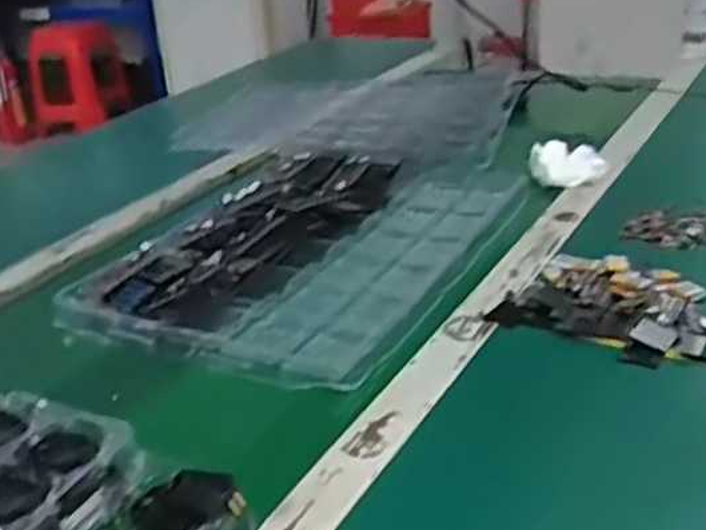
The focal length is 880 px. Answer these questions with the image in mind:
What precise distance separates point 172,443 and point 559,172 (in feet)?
1.797

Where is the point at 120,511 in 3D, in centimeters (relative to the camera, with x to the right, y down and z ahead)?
(-14.1, 14.9, 52.3)

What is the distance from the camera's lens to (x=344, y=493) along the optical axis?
554 millimetres

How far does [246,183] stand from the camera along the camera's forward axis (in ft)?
3.333

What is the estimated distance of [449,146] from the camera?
1.159 meters

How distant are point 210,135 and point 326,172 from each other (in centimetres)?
37.2

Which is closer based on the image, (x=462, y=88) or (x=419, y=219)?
(x=419, y=219)

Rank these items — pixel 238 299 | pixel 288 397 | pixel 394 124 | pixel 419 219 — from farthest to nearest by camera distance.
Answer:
pixel 394 124 → pixel 419 219 → pixel 238 299 → pixel 288 397

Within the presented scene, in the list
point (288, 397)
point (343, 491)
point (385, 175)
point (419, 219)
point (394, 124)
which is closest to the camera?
point (343, 491)

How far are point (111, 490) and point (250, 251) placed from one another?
0.361 meters

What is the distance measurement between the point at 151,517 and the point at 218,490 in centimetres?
4.4

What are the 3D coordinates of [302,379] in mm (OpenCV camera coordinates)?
(-39, 87, 667)

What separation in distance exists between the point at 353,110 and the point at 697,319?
0.678 m

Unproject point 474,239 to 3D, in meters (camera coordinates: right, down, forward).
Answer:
(0.121, -0.026, 0.890)

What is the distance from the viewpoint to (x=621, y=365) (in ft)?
2.250

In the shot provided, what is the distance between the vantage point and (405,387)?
633mm

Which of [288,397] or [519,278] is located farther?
[519,278]

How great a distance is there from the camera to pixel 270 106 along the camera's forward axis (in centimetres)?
137.1

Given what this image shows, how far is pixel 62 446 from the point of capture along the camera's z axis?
545 mm

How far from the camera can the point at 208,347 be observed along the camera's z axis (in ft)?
2.313

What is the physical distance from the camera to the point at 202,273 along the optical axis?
0.830 meters

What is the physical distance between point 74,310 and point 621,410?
47.9 cm
